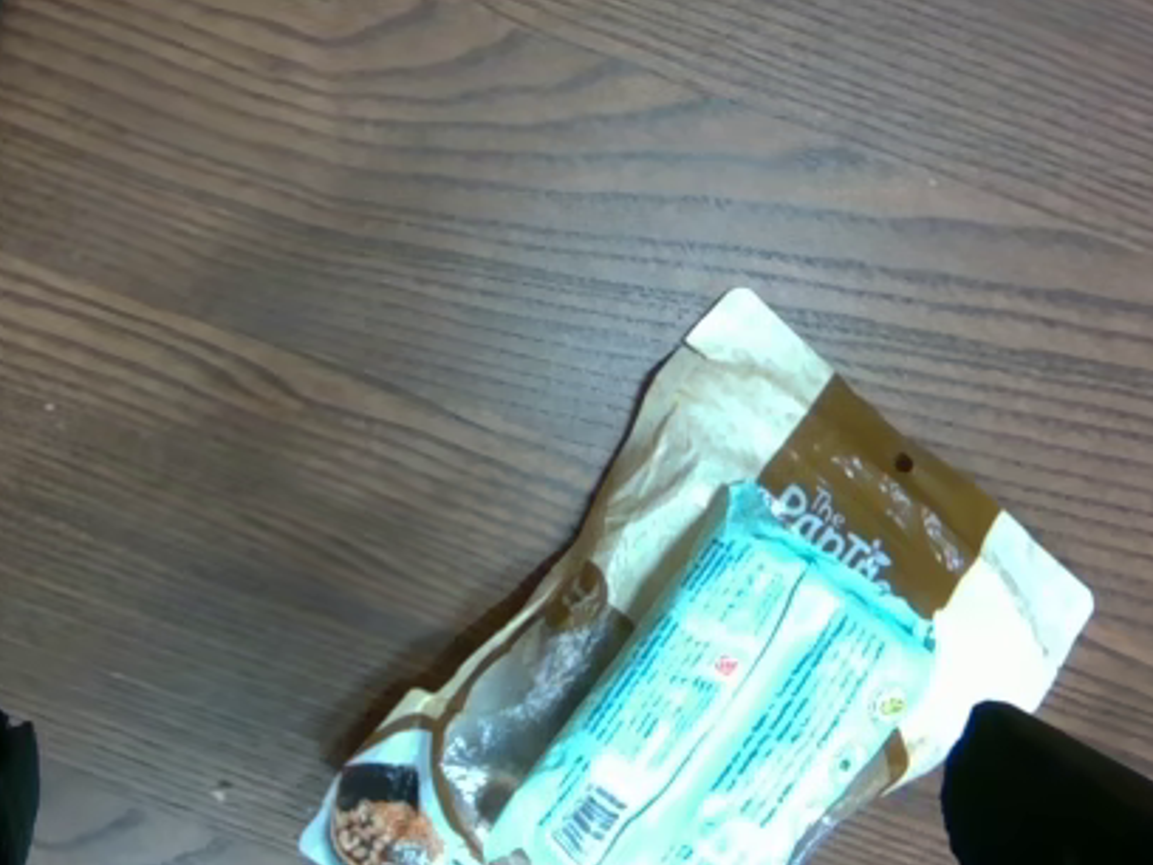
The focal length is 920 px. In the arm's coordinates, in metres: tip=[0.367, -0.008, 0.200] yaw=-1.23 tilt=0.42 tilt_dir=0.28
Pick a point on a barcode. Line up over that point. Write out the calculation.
Barcode: pixel (589, 824)
Spot straight below the gripper: (437, 508)
Gap right in the picture ≈ 0.043 m
Gap up in the picture ≈ -0.082 m
Picture right, in the arm's axes = (cos(yaw), sin(yaw)) = (cos(-1.23), sin(-1.23)) = (0.334, -0.942)
Picture up, in the arm's axes = (-sin(yaw), cos(yaw)) = (0.942, 0.334)
Move = gap right × picture right + gap up × picture up = 0.043 × (0.334, -0.942) + (-0.082) × (0.942, 0.334) = (-0.063, -0.068) m
Target = tip + move = (0.367, -0.008) + (-0.063, -0.068) = (0.304, -0.076) m
Distance to move = √((-0.063)² + (-0.068)²) = 0.093 m
Lined up before the move (within 0.02 m)? 0.093 ≥ 0.02, so no
